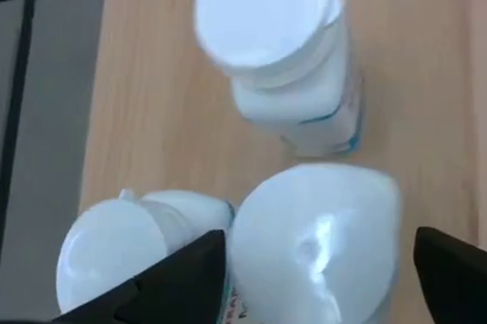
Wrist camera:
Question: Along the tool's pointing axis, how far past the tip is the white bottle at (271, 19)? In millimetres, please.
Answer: 10

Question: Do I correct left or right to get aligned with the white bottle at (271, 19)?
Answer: left

